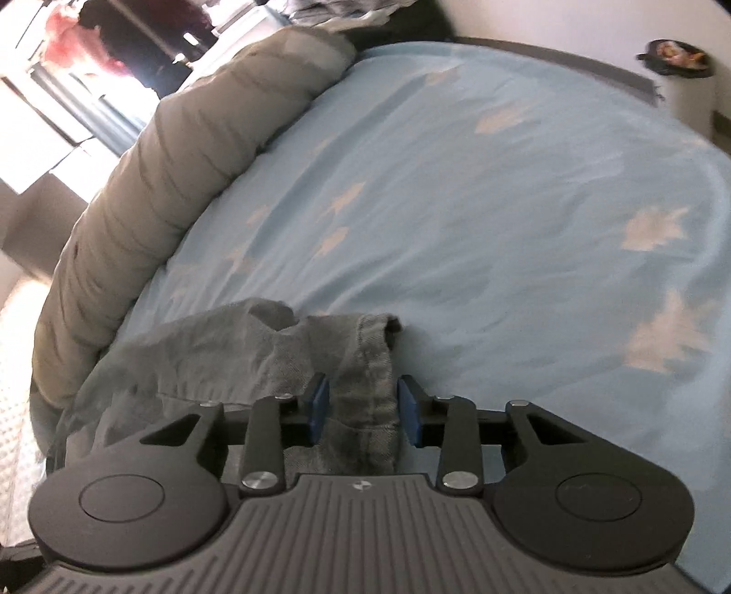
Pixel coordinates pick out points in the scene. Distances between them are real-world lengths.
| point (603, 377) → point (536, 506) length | 83 mm |
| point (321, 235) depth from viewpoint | 260 mm |
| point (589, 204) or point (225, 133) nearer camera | point (589, 204) |
